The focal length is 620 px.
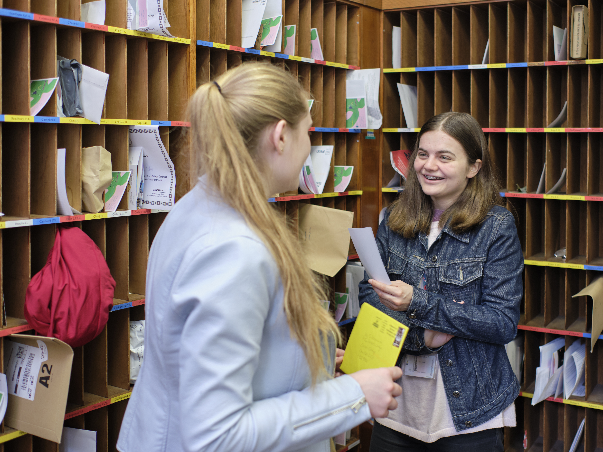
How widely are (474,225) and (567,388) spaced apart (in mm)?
1233

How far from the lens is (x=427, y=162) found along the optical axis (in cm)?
201

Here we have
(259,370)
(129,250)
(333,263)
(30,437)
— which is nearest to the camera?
(259,370)

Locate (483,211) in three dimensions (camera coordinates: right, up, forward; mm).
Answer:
(577, 46, 1965)

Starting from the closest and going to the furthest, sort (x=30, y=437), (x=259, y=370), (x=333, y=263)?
(x=259, y=370)
(x=30, y=437)
(x=333, y=263)

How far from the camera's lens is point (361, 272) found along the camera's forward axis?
285cm

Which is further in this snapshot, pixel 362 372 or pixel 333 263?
pixel 333 263

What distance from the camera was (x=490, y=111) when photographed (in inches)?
111

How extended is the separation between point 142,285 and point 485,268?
1.13 m

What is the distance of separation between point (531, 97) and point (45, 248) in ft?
6.93

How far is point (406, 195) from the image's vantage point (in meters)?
2.14

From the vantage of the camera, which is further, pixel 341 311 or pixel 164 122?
pixel 341 311

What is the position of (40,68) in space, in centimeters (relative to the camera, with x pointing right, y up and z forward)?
(-75, 45, 180)

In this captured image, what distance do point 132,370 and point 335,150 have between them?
1364 millimetres

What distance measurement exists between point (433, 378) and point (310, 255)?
2.83ft

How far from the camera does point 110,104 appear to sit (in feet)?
6.54

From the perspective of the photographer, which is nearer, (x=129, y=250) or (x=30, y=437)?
(x=30, y=437)

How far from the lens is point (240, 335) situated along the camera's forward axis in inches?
37.7

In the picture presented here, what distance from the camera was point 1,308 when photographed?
1728 millimetres

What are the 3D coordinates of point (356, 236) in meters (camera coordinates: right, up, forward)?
(0.17, -0.03, 1.92)

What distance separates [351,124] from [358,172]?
0.24 m

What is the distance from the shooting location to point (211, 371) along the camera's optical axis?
37.2 inches

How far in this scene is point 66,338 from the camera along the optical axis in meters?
1.71
